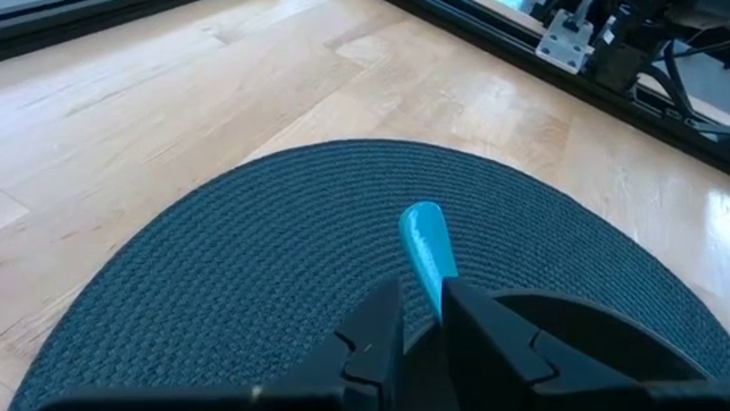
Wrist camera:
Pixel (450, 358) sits 3.7 in from the camera.
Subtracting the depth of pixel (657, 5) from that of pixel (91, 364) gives -8.5 in.
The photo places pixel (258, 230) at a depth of 9.0 in.
